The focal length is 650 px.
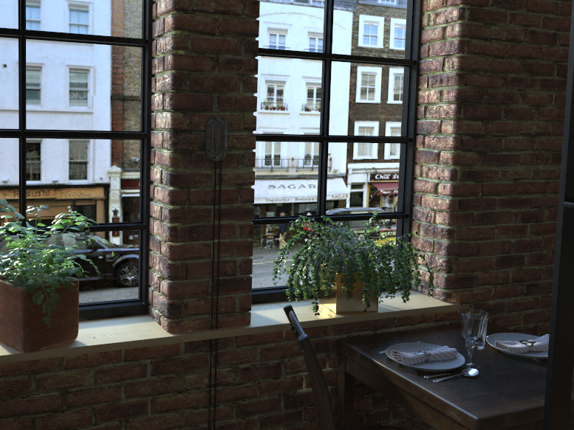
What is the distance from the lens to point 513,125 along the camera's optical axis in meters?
2.86

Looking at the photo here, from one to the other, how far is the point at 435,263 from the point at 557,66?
1.03 m

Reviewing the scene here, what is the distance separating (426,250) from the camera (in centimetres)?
290

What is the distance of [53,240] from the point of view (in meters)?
2.30

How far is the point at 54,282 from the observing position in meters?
1.98

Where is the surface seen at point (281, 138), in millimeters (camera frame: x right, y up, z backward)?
(-25, 311, -2630)

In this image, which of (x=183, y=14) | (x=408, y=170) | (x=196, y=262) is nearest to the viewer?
(x=183, y=14)

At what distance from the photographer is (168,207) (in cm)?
223

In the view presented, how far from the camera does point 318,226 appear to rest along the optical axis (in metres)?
2.81

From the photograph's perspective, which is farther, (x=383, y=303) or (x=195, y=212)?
(x=383, y=303)

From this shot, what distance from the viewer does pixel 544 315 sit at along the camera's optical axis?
309 centimetres

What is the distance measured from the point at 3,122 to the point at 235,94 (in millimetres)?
805

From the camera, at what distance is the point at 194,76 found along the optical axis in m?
2.16

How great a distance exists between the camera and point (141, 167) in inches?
94.9

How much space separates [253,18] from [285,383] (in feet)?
4.42

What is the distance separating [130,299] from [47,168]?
1.92 feet

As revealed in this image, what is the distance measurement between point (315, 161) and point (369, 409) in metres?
1.03

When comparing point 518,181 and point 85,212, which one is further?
point 518,181

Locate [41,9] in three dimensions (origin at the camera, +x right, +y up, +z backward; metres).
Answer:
(-0.85, 0.71, -2.17)

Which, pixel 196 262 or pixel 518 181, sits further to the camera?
pixel 518 181

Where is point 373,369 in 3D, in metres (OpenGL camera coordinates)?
(0.30, -0.55, -2.36)

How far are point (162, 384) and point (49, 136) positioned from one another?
948 millimetres

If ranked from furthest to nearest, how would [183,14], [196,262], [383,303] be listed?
[383,303]
[196,262]
[183,14]
